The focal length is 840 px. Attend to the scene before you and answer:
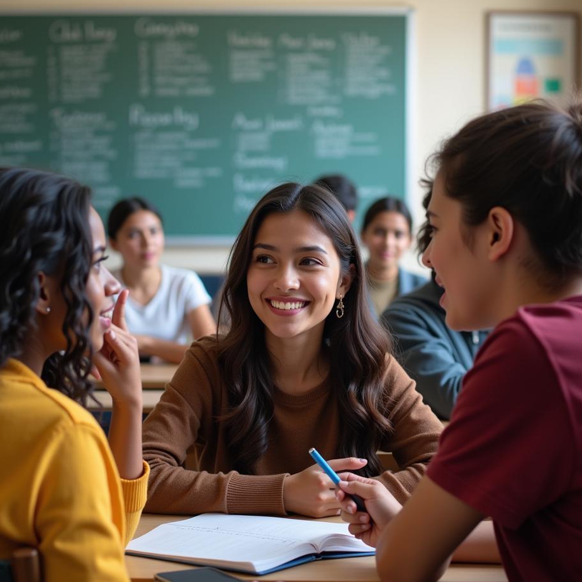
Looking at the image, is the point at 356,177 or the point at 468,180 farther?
the point at 356,177

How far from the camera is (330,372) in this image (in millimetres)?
1887

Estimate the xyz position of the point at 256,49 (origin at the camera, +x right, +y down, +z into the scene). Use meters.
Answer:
(-0.20, -1.42, 4.96)

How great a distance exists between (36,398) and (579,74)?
4697 mm

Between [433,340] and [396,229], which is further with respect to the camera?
[396,229]

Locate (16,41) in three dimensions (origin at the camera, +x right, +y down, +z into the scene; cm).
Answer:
(-161, -147, 495)

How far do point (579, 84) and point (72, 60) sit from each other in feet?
9.81

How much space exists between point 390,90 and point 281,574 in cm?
417

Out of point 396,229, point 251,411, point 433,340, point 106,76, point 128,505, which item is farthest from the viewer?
point 106,76

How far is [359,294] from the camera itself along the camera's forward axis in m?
1.94

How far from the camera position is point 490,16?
495cm

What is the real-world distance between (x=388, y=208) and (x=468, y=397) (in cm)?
321

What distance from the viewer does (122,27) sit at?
495 cm

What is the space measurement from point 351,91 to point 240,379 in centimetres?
354

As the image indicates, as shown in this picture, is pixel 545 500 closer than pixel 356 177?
Yes

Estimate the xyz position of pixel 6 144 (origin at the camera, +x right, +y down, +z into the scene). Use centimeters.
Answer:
(-170, -87, 503)

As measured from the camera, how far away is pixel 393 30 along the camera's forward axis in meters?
4.97

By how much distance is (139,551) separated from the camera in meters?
1.30

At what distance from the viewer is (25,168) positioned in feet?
3.70

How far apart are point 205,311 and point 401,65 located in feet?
6.86

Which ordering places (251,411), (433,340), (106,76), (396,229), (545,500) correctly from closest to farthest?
(545,500) → (251,411) → (433,340) → (396,229) → (106,76)

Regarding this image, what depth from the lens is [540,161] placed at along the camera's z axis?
3.55ft

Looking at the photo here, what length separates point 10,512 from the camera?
95 centimetres
